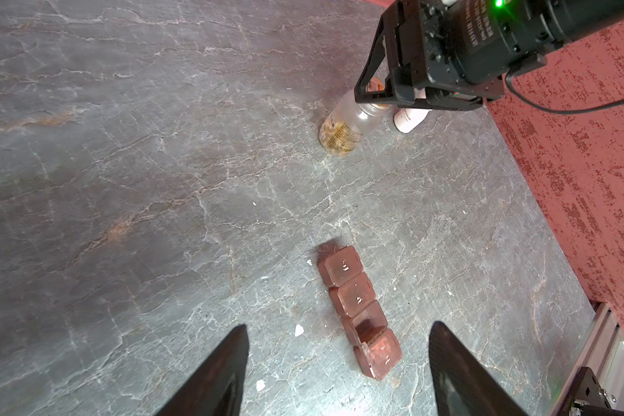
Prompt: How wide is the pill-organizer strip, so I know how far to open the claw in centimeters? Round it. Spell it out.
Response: Four centimetres.

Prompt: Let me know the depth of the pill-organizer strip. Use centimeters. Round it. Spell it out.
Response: Twenty-seven centimetres.

